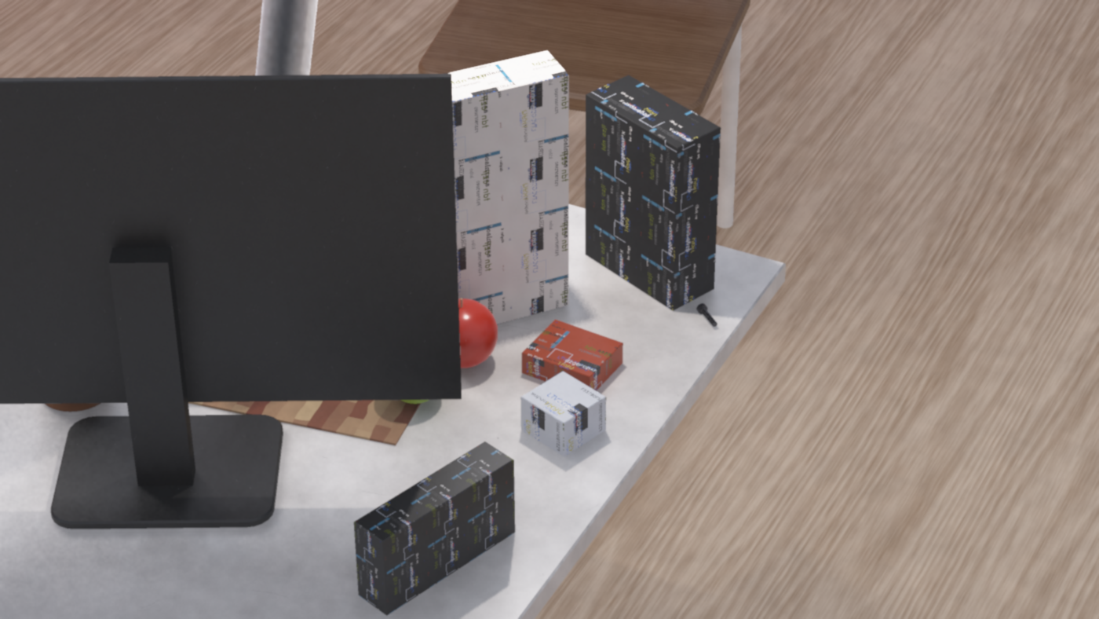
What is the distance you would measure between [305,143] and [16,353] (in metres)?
0.377

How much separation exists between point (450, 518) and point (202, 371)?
0.292 m

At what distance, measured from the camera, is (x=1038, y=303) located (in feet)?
13.430

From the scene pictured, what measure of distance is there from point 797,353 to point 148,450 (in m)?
1.693

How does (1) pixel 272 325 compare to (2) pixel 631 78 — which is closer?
(1) pixel 272 325

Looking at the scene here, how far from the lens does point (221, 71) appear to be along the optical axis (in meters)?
4.704

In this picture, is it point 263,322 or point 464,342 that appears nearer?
point 263,322

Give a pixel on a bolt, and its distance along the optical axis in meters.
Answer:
(704, 311), 2.754 meters

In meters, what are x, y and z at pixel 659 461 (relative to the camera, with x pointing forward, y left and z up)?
(3.772, -0.163, -0.227)

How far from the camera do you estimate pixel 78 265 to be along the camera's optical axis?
2.390 metres

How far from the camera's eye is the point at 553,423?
100.46 inches

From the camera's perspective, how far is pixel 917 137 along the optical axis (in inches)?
177.40

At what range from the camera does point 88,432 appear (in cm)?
258.5

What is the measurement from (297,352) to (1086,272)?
205.3 cm

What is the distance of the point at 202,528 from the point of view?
247.8cm

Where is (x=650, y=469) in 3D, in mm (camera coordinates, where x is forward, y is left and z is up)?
(3757, -150, -237)

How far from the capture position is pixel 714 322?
2737 millimetres

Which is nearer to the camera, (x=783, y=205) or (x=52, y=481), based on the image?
(x=52, y=481)
